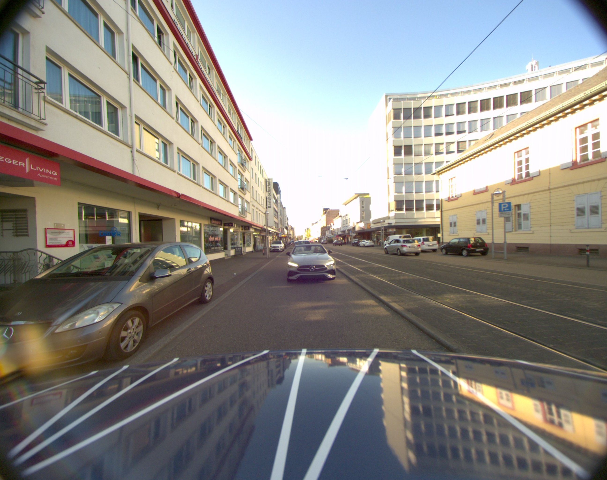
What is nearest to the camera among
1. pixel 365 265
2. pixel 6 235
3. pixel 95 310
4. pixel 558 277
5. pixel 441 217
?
pixel 95 310

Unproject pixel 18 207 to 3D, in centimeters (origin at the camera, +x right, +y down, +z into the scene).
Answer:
(-691, -85, 515)

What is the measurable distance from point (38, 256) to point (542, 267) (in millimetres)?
19472

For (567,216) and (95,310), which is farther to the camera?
(567,216)

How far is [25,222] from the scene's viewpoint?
518 centimetres

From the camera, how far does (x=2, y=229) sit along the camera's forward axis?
204 inches

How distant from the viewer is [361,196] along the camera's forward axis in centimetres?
6256

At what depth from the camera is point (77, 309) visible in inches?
104

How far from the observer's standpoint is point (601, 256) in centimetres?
1169

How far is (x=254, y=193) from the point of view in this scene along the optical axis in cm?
3176

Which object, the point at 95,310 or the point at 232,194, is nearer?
the point at 95,310

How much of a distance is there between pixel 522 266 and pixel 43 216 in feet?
63.2

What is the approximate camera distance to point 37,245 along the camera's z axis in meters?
5.26

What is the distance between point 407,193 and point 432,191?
4.29m

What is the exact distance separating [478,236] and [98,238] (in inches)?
1029

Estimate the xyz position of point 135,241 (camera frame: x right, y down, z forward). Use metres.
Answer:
(-6.70, -0.03, 8.45)

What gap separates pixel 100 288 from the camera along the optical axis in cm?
304

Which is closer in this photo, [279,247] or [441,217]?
[441,217]

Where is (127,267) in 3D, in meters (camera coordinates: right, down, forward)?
(-3.65, 0.51, 4.40)

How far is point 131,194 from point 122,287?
5632 millimetres

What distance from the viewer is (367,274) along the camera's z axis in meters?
9.47

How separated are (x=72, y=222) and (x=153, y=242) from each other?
20.6 feet

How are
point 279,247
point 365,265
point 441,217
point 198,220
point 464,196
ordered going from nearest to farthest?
1. point 365,265
2. point 198,220
3. point 464,196
4. point 441,217
5. point 279,247
